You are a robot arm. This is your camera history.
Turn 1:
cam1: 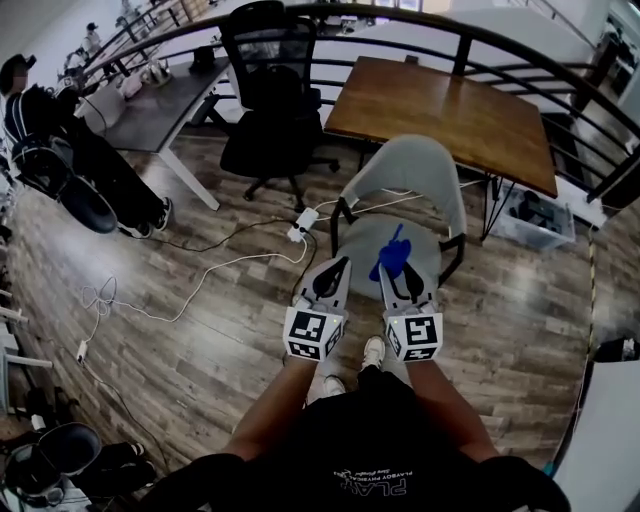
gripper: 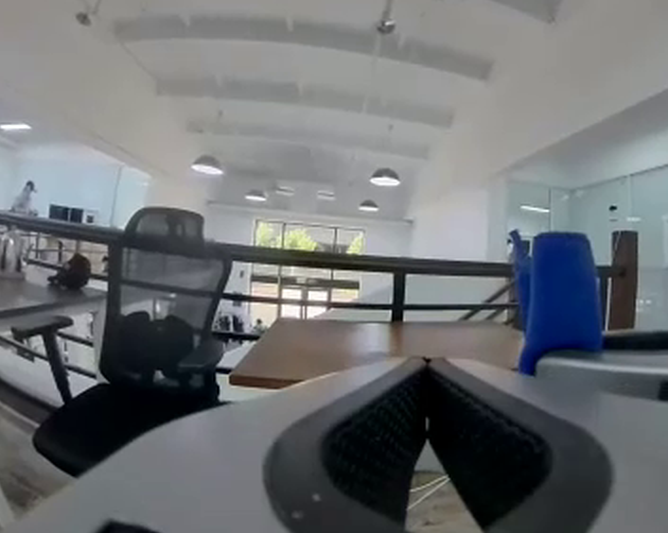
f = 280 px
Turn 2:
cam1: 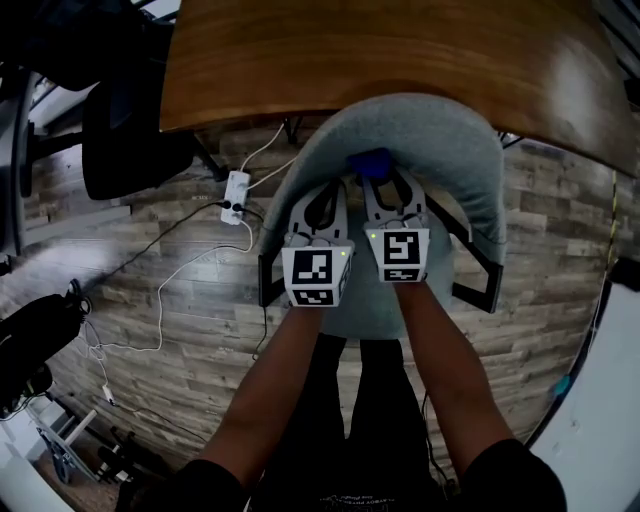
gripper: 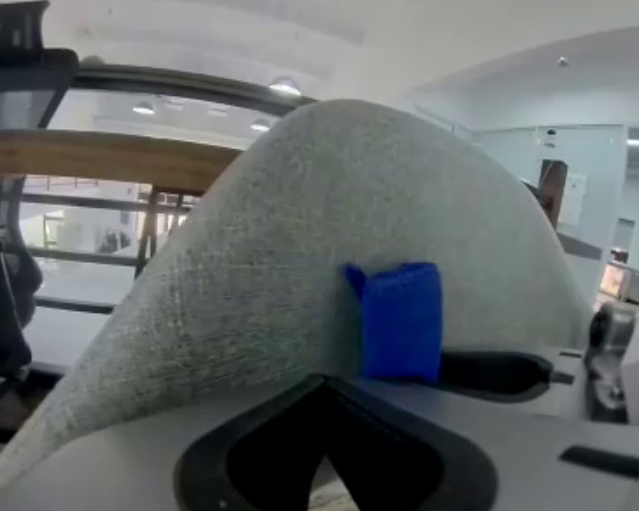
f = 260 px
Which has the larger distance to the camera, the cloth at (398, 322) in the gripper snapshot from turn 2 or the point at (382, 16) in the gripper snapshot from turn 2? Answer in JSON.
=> {"result": "point at (382, 16) in the gripper snapshot from turn 2"}
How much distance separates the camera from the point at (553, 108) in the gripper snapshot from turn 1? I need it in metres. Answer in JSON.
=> {"result_m": 1.82}
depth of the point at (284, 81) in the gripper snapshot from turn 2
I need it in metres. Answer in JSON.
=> {"result_m": 3.35}
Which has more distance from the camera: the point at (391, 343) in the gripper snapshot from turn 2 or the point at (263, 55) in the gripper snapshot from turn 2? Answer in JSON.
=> {"result": "point at (263, 55) in the gripper snapshot from turn 2"}
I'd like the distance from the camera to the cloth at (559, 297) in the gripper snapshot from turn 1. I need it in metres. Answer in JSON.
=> {"result_m": 0.11}
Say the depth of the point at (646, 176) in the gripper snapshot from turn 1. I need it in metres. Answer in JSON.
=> {"result_m": 2.09}
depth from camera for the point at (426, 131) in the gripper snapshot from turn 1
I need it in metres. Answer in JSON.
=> {"result_m": 4.64}
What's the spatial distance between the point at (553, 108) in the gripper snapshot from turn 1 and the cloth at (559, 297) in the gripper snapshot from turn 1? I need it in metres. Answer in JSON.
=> {"result_m": 2.90}
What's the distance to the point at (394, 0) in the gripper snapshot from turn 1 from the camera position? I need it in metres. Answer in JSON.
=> {"result_m": 2.18}
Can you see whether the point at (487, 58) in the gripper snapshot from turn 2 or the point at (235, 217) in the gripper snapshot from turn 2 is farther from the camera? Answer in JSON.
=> {"result": "point at (487, 58) in the gripper snapshot from turn 2"}
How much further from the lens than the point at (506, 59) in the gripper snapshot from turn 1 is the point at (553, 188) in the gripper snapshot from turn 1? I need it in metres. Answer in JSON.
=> {"result_m": 1.09}
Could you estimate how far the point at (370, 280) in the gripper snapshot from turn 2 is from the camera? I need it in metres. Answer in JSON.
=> {"result_m": 0.13}
